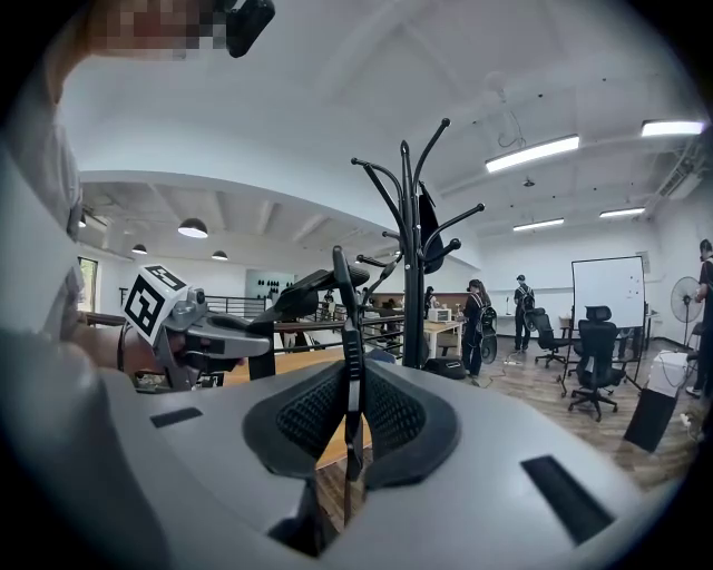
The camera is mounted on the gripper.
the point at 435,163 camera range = 242 centimeters
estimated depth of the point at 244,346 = 16 centimeters
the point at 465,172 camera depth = 245 centimeters
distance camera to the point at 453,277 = 509 centimeters
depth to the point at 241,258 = 512 centimeters
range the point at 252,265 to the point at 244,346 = 630 centimeters
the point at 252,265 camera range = 532 centimeters
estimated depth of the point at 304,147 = 151 centimeters
